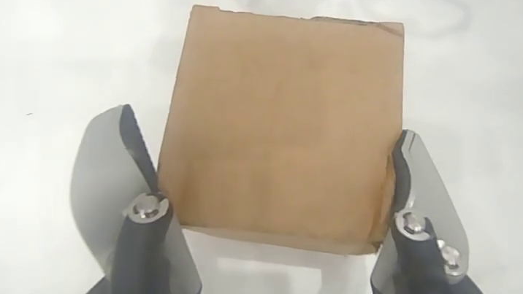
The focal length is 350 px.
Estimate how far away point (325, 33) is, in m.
0.132
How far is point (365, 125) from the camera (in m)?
0.122
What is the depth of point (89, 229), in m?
0.084
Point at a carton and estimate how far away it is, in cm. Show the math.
Pixel: (283, 130)
Opposite edges: (168, 115), (395, 141)
Apparent size = √((395 − 168)² + (141 − 115)²) = 228 px
Physical size ≈ 7.9 cm
Distance from the camera = focal length × physical size ÷ apparent size = 350 × 7.9 ÷ 228 = 12.1 cm
